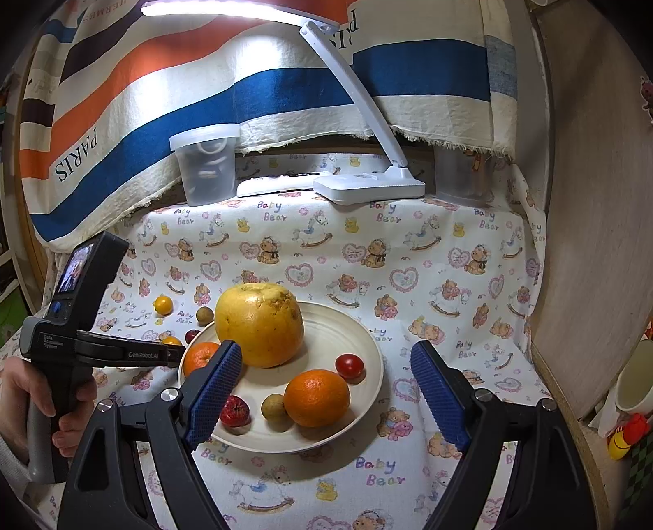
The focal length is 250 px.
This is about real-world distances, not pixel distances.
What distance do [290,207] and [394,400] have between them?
0.769 feet

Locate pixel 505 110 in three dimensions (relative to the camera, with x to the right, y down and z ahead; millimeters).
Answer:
(162, -143, 154)

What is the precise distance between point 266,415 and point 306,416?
37mm

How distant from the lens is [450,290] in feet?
0.933

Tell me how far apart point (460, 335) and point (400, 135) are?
0.876 ft

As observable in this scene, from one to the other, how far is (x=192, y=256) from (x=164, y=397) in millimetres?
307

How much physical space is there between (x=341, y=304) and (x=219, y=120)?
0.335 metres

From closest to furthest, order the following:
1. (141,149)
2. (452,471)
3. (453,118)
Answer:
(452,471)
(453,118)
(141,149)

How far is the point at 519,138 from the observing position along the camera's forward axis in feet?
0.783

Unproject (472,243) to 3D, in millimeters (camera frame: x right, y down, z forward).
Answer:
(179, -28, 273)

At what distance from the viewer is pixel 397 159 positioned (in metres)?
0.296

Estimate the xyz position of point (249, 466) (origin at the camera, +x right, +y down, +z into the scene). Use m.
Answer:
(-0.060, 0.154, 0.141)

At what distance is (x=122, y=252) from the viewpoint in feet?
0.493

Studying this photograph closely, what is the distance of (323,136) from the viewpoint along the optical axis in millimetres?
369

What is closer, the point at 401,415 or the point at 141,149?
the point at 401,415

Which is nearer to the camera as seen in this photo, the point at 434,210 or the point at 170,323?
the point at 434,210

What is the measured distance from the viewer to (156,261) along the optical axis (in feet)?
1.124

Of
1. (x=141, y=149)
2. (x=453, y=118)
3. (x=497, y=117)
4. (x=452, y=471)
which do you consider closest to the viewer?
(x=452, y=471)

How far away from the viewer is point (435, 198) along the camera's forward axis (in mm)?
299

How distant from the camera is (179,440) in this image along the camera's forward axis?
0.049 metres

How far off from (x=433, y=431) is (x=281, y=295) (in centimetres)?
18.7

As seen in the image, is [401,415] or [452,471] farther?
[401,415]

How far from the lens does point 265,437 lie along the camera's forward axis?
0.536 ft
